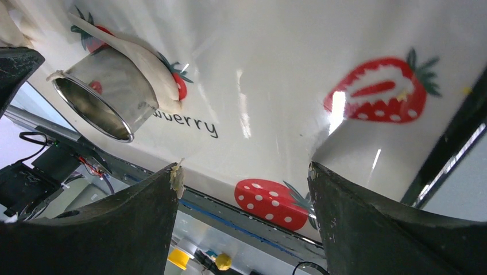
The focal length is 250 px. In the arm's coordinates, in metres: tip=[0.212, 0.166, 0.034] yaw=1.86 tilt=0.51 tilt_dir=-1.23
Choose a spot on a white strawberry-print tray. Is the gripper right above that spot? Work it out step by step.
White strawberry-print tray: pixel (330, 82)
Where the gripper would land: (260, 142)
Error right in the picture: about 0.030 m
Error up in the picture: about 0.063 m
Picture right, in the arm's axes = (cos(yaw), sin(yaw)) = (cos(1.86), sin(1.86)) = (-0.285, 0.958)
Picture up, in the arm's axes = (-sin(yaw), cos(yaw)) = (-0.958, -0.285)
Move = error right * picture right + error up * picture up = 0.030 * (-0.285, 0.958) + 0.063 * (-0.958, -0.285) = (-0.069, 0.011) m
Target = tip + move = (0.212, 0.166) + (-0.069, 0.011) = (0.143, 0.177) m
Distance to move = sqrt((-0.069)^2 + 0.011^2) = 0.070 m
Lined up (within 0.02 m)? 0.070 >= 0.02, so no
